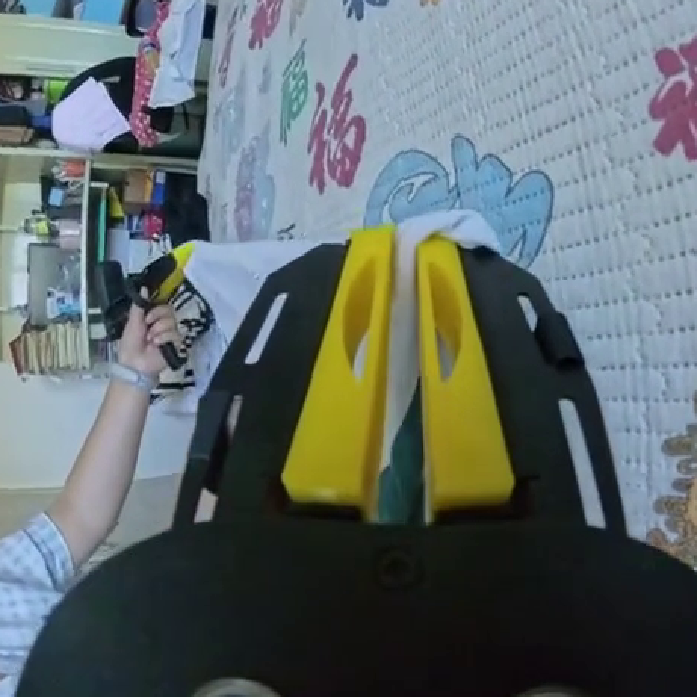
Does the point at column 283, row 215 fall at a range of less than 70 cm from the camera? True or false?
True.
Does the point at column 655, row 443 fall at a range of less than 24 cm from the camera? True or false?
True.
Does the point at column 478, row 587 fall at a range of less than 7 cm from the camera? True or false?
True.
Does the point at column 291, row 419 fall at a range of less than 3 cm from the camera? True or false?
False.
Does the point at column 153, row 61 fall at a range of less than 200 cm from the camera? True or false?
True.
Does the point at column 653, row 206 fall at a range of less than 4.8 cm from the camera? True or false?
False.
